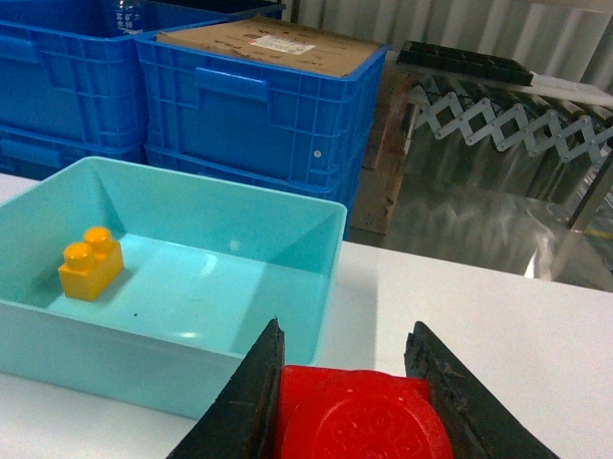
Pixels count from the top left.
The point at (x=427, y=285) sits 51 cm from the camera.
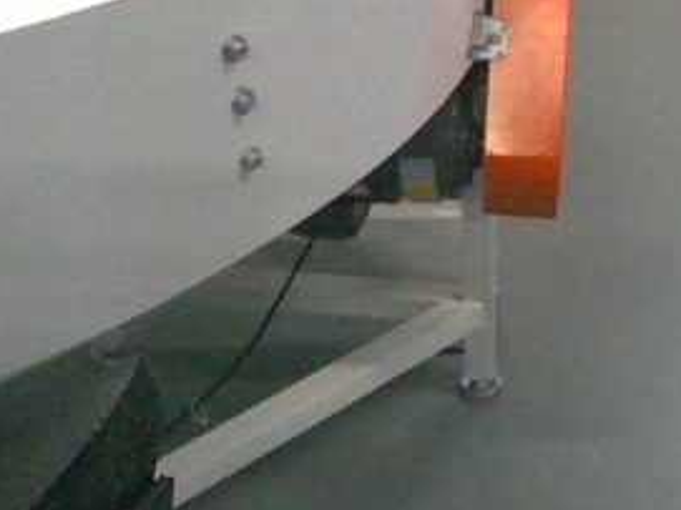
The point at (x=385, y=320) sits 149 cm from the camera.
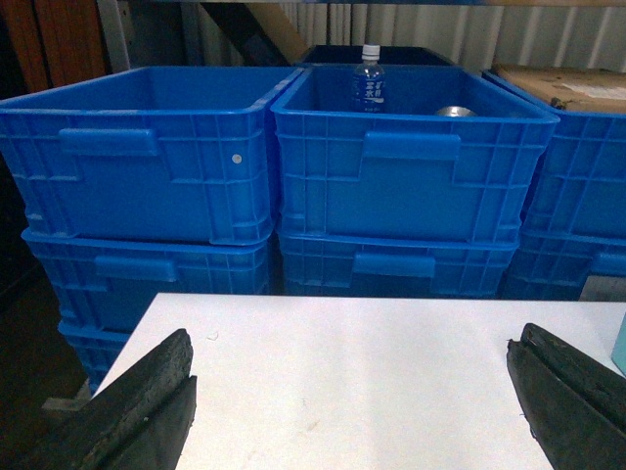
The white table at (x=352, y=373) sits 39 cm from the camera.
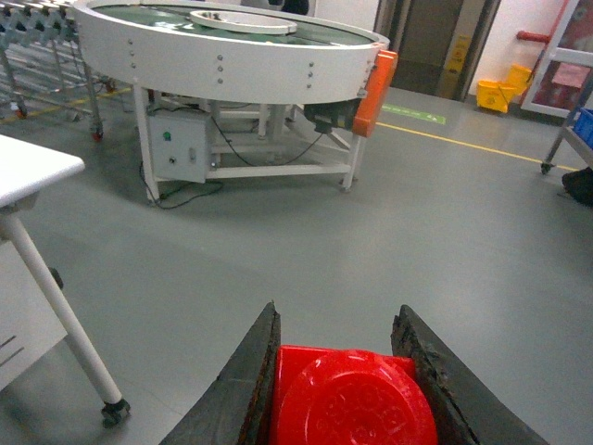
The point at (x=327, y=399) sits 7 cm from the camera.
